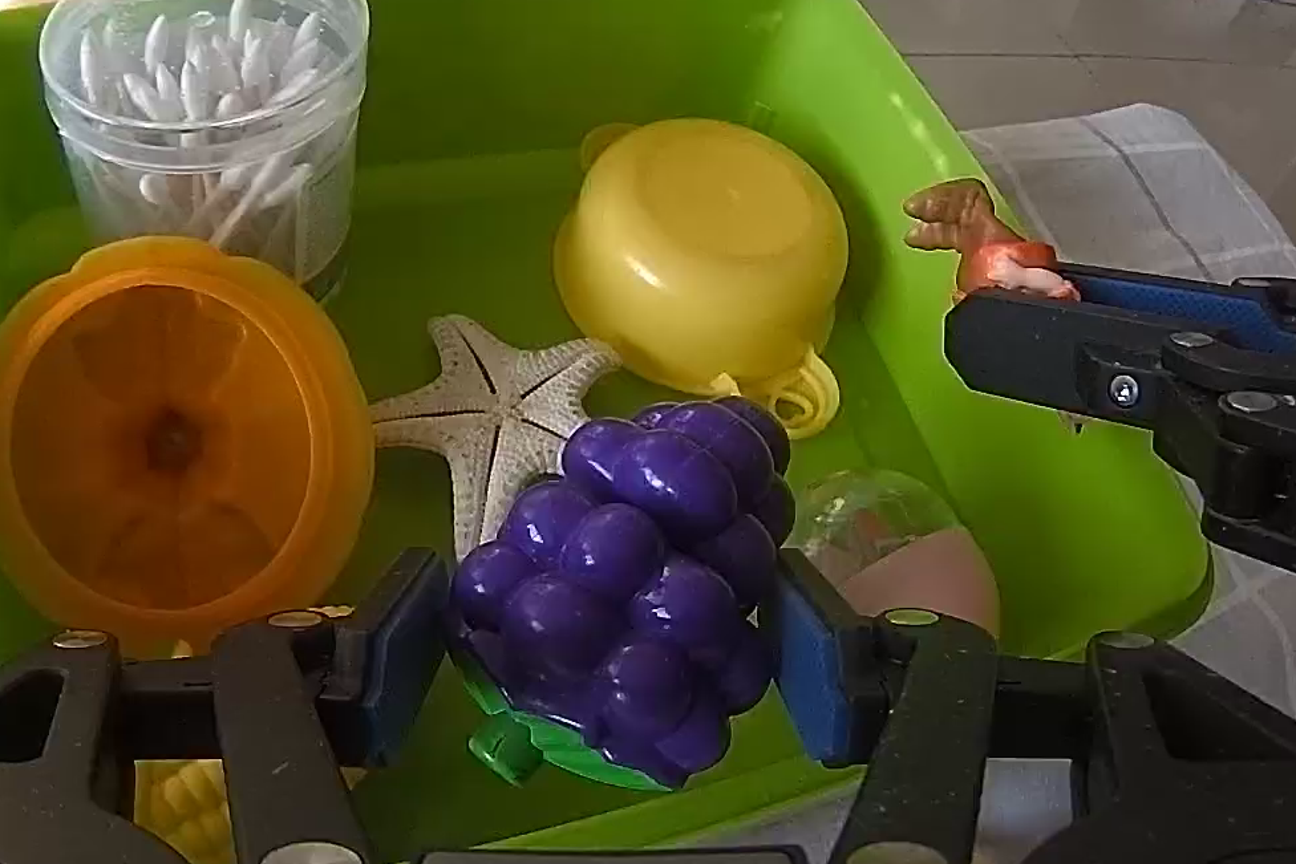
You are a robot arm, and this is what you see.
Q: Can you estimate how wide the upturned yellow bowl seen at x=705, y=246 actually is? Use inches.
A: Around 2.8 in.
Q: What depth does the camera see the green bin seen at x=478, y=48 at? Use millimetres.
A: Around 253 mm.
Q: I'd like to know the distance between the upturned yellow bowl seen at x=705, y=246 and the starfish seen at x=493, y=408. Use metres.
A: Around 0.064 m.
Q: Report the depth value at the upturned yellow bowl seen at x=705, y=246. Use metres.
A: Around 0.234 m.
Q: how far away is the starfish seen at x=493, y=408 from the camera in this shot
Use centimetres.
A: Around 21.5 cm.
